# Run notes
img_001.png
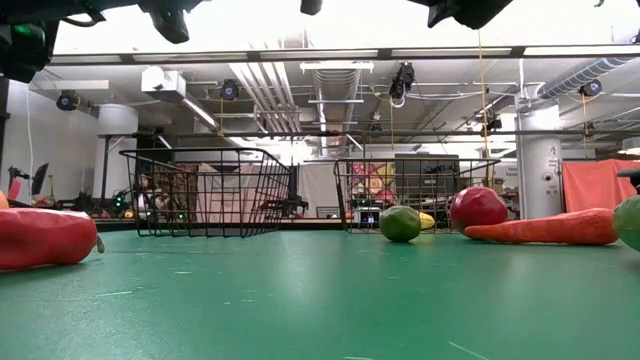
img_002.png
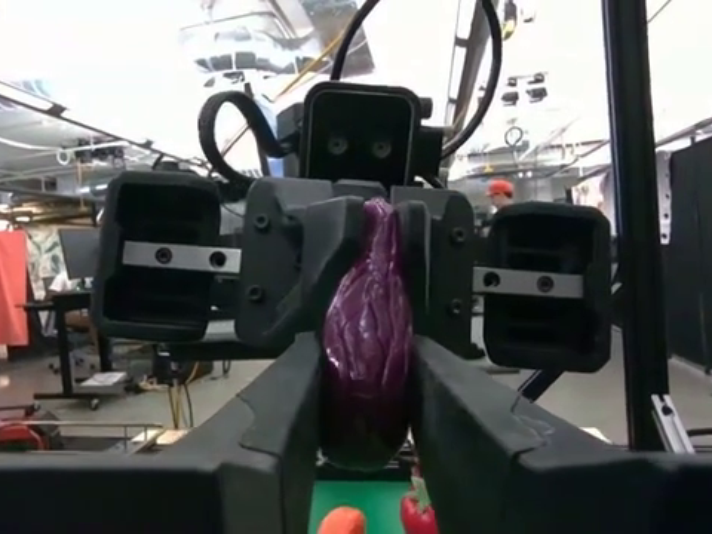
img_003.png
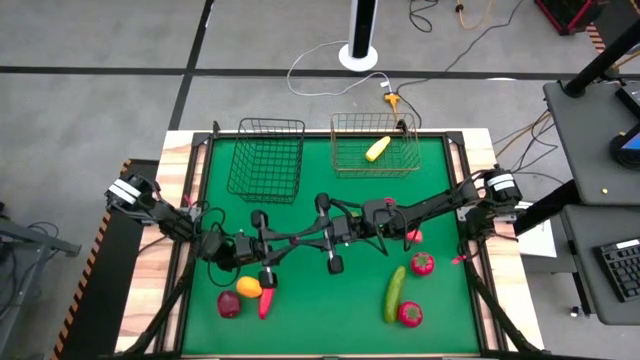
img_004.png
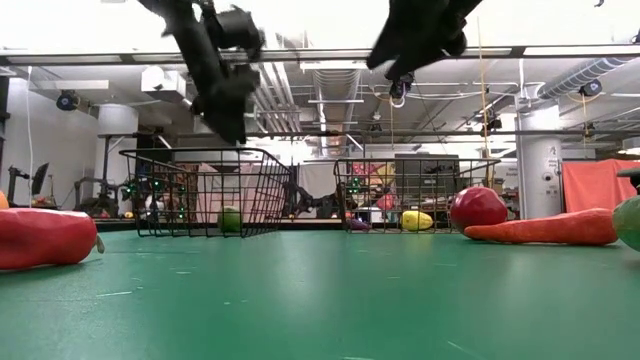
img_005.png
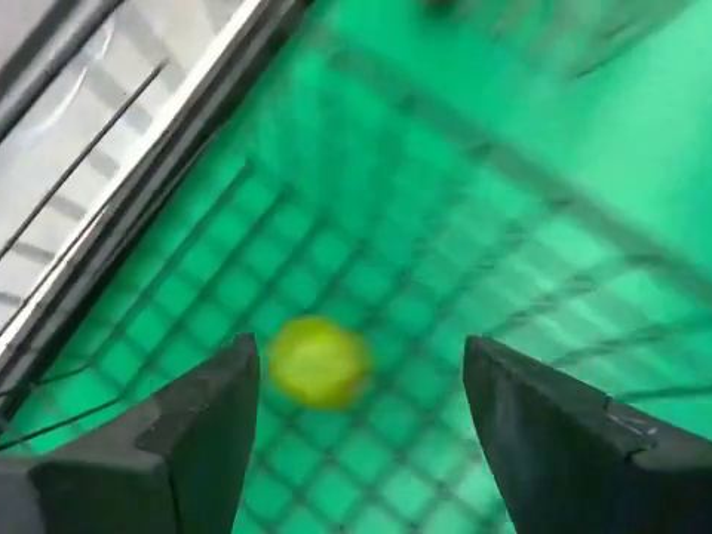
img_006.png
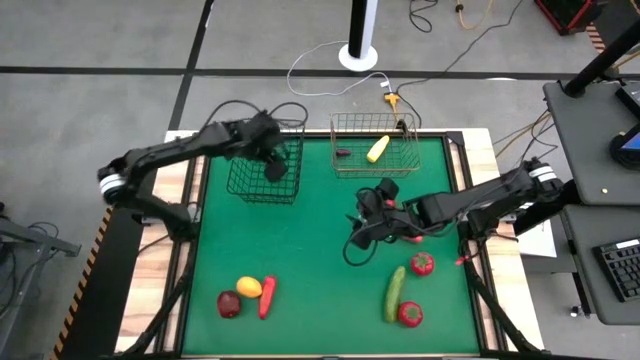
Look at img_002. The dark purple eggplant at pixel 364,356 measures two centimetres across.
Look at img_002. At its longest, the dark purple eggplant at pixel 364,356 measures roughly six centimetres.
